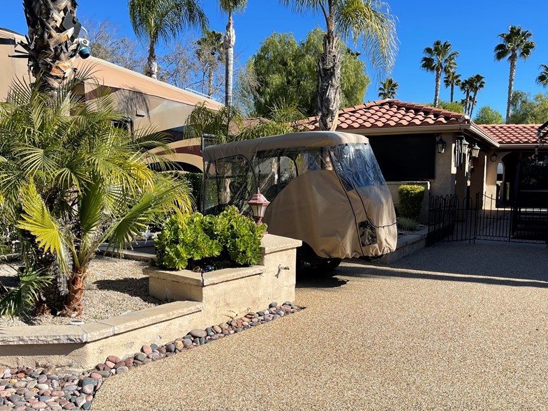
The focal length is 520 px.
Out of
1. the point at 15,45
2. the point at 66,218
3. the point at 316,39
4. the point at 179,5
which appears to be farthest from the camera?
the point at 316,39

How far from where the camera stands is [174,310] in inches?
212

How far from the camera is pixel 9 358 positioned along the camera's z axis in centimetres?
446

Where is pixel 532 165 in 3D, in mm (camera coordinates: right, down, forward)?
(7178, -1096, 14797)

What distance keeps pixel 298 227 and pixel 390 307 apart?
1.85m

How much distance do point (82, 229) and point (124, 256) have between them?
359 cm

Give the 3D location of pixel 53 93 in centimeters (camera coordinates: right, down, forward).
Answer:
(-276, -140, 654)

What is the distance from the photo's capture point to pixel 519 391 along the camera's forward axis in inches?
169

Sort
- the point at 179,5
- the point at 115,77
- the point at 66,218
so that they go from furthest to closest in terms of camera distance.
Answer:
the point at 179,5 > the point at 115,77 > the point at 66,218

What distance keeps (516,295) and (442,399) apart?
439cm

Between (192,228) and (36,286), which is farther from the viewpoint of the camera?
(192,228)

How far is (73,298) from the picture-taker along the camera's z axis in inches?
204

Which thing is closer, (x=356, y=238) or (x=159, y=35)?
(x=356, y=238)

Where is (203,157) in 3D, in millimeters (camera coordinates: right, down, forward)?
(-1320, -896, 9785)

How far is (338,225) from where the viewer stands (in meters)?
7.61

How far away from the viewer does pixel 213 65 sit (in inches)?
1144

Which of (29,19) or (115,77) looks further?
(115,77)

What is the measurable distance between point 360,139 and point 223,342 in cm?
413

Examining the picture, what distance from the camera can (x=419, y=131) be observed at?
15907mm

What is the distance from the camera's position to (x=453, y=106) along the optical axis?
4601 cm

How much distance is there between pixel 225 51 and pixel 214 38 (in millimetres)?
13855

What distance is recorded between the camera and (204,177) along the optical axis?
9.67m

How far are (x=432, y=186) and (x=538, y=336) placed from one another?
35.2 feet
